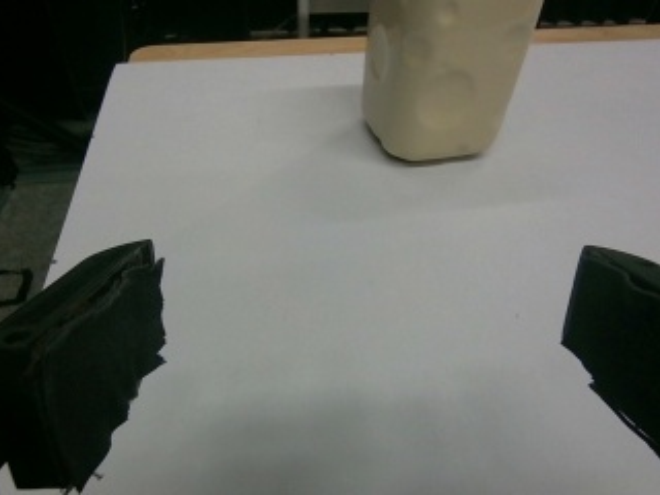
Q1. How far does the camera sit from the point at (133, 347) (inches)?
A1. 3.1 inches

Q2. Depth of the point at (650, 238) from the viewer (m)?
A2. 0.256 metres

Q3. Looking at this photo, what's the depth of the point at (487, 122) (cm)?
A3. 28.1 centimetres

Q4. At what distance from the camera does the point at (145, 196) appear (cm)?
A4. 26.2 centimetres

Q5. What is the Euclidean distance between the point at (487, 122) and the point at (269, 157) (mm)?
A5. 141 millimetres

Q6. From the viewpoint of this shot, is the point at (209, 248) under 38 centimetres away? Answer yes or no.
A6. Yes

